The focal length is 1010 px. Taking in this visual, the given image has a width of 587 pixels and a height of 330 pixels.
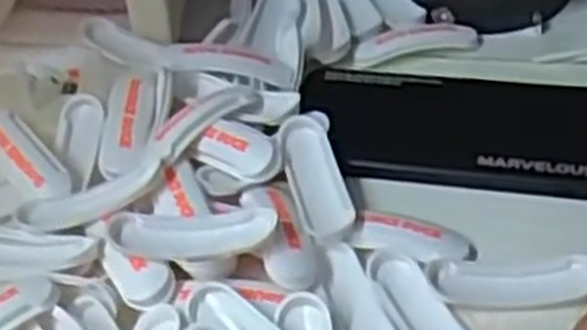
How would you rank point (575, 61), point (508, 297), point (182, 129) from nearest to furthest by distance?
point (508, 297)
point (182, 129)
point (575, 61)

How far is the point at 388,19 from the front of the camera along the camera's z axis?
1.905 ft

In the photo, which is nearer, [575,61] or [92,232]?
[92,232]

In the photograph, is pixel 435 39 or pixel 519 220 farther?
pixel 435 39

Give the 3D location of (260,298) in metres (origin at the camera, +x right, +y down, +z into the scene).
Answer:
(-0.014, 0.055, 0.418)

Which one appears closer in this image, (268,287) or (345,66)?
(268,287)

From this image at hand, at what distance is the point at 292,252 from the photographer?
16.79 inches

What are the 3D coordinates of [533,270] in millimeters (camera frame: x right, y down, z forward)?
(101, 44, 424)

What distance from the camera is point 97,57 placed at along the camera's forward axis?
540mm

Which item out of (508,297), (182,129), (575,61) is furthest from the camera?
(575,61)

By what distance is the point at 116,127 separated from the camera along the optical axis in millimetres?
493

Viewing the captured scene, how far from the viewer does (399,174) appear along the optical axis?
1.573ft

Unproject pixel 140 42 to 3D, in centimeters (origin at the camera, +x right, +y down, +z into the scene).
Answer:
(-8.1, -6.5, 53.9)

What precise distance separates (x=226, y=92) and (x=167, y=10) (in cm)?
6.6

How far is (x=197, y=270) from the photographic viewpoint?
0.424 m

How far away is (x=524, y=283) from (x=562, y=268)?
0.056 ft

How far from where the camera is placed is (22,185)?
1.562 ft

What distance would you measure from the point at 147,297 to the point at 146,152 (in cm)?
7.8

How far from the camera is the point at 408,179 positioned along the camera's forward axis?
18.89 inches

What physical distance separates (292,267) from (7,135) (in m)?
0.160

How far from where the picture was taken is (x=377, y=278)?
0.428 meters

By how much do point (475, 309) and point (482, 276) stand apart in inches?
0.62

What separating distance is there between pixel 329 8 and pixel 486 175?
0.164 metres
